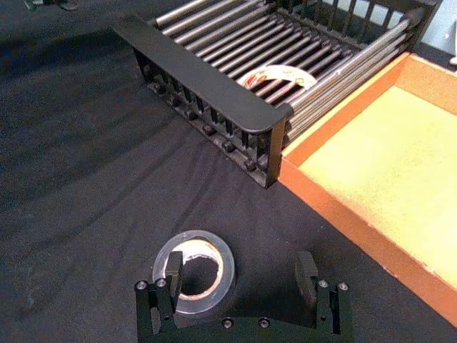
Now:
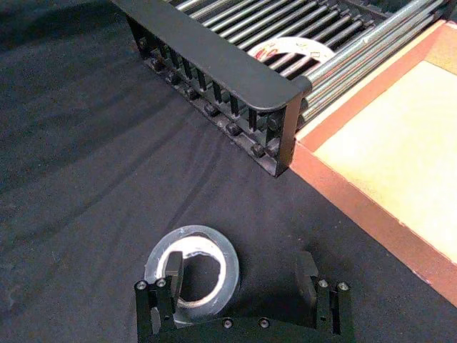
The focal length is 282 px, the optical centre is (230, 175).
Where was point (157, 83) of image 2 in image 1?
[159, 105]
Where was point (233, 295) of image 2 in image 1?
[229, 289]
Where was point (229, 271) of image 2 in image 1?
[226, 268]
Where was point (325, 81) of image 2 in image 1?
[305, 106]
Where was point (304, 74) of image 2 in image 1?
[287, 100]
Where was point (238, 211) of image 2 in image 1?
[233, 218]
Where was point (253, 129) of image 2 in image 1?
[245, 147]
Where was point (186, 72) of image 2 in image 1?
[185, 96]
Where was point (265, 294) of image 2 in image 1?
[257, 290]
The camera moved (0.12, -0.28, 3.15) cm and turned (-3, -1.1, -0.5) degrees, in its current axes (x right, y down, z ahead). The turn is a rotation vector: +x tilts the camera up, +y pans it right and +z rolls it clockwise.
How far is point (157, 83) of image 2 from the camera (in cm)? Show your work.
In image 1: (159, 105)
Lens distortion: small
With the camera's turn undone = (159, 105) rotated by (3, 1.1, 0.5) degrees = (164, 89)
Parallax in x = 164 - 157 = 7 px, too small to triangulate
Depth ≈ 30.4 cm
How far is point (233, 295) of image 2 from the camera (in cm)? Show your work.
In image 1: (229, 289)
Lens distortion: small
With the camera's turn undone = (229, 289) rotated by (3, 1.1, 0.5) degrees = (233, 272)
Parallax in y = 272 - 295 = -23 px
Pixels from centre = 272 - 175 = 97 px
Depth = (focal length · move down - pixels from centre · move ahead) / parallax = (282 · (-0.28) - 97 · 3.15) / (-23) = (-78.96 - 305.55) / (-23) = -384.51 / (-23) = 16.7 cm
